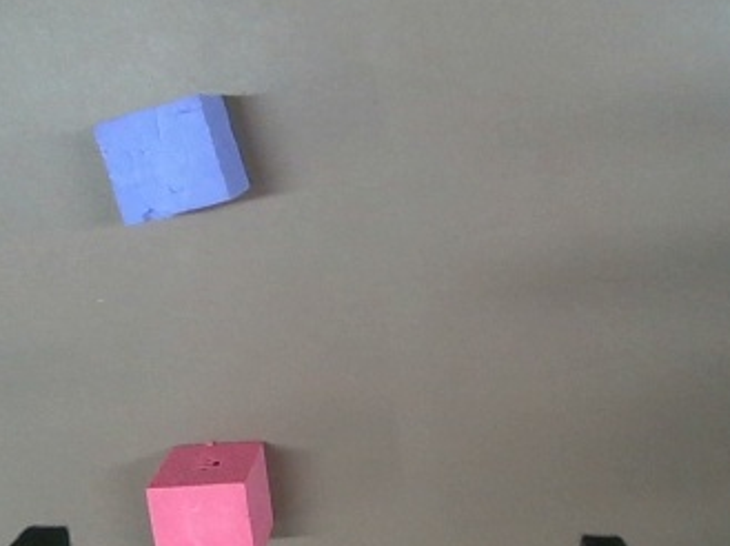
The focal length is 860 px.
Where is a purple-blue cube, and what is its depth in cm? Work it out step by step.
Location: (171, 158)
Opposite edges: (157, 107), (189, 211)
Apparent size = sqrt((189 - 157)^2 + (211 - 107)^2) = 109 px
Actual size: about 5.8 cm
Depth = focal length * actual size / apparent size = 860 * 5.8 / 109 = 45.8 cm
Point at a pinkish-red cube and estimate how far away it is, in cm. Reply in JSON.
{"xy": [209, 511], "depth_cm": 50.5}
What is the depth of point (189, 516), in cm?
50.7
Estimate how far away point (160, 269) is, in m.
0.539
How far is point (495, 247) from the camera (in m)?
0.527
